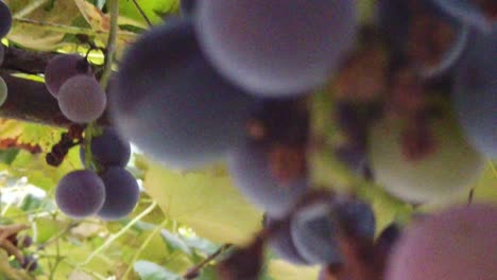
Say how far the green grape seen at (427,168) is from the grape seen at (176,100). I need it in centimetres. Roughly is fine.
4 centimetres

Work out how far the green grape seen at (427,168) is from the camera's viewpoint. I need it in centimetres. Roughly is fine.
19 centimetres

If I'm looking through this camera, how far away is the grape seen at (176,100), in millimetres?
191 millimetres

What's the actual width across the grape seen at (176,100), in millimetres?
17 millimetres

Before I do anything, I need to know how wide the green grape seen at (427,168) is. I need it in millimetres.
17 millimetres

